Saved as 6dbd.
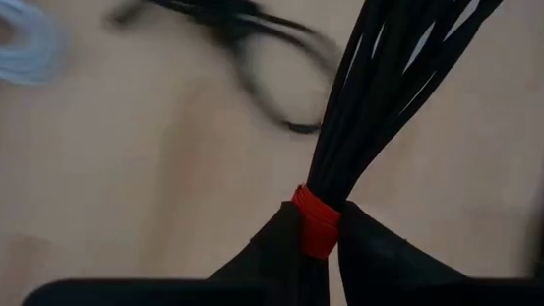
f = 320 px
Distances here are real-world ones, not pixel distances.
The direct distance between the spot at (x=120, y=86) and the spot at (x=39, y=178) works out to 3 inches.
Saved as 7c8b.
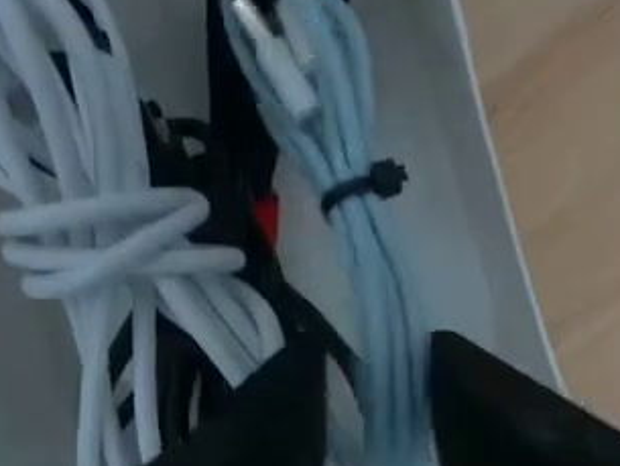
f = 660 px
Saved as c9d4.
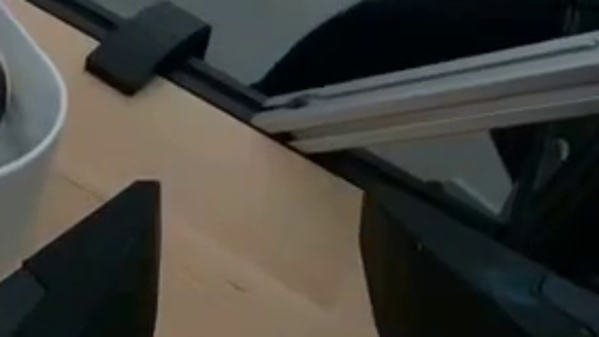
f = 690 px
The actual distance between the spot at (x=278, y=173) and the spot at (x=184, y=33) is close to 3 inches.
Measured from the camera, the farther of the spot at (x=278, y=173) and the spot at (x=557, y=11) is the spot at (x=557, y=11).
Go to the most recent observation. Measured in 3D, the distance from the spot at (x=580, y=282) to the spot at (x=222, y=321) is 5 inches.
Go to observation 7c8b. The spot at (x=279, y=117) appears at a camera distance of 4 inches.
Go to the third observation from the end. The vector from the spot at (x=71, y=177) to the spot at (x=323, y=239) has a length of 8 inches.
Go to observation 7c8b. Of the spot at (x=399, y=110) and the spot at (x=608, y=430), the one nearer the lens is the spot at (x=608, y=430).
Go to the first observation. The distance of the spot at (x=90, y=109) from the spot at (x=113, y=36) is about 2 inches.
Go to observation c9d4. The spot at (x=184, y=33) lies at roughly 12 inches from the camera.
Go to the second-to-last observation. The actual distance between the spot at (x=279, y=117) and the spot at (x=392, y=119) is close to 3 inches.
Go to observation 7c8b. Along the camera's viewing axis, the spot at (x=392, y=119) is 8 inches out.
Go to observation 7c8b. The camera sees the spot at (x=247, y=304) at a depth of 5 inches.
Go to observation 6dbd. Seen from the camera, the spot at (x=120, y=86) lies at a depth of 9 inches.
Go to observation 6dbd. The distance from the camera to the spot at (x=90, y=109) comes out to 9 inches.
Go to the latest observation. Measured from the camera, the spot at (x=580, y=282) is 10 inches away.
